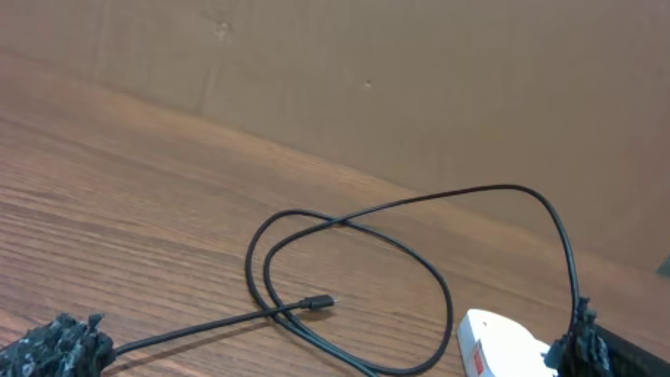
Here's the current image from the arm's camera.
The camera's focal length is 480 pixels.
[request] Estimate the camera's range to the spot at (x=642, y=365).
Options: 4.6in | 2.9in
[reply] 2.9in
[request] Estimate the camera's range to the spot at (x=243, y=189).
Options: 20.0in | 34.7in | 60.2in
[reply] 20.0in
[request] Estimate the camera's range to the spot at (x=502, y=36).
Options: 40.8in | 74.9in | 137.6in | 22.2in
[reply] 22.2in
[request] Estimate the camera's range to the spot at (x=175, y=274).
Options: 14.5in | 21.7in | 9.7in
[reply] 14.5in
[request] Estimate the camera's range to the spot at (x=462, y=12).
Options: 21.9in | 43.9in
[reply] 21.9in
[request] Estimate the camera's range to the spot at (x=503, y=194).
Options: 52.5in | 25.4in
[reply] 25.4in
